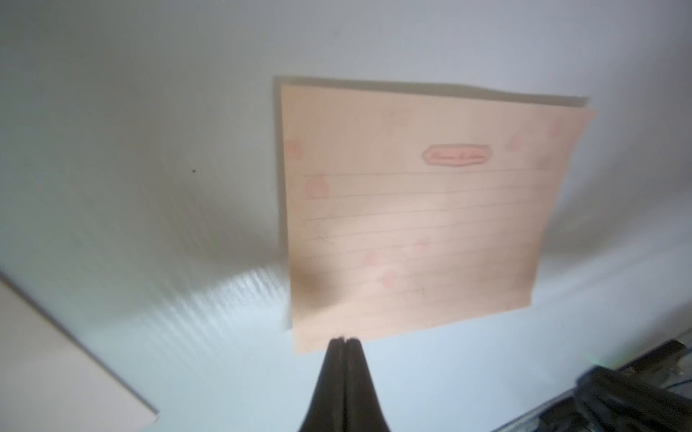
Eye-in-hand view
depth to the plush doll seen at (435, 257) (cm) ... Can't see any plush doll
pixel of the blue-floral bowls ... No blue-floral bowls visible
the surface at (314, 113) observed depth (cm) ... 8.2
